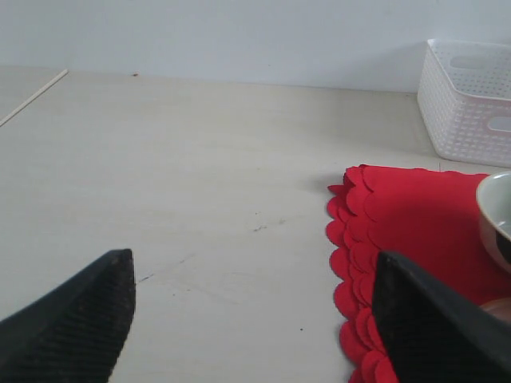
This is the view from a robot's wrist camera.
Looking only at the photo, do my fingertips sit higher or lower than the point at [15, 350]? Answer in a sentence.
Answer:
In the photo, the fingertips appear higher than the point at [15, 350].
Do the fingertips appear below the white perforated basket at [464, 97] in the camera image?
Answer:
Yes.
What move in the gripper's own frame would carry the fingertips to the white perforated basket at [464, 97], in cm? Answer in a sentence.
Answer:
I can touch the white perforated basket with my fingertips by moving 21.2 cm to the right, 0.3 cm up and 30.4 cm forward.
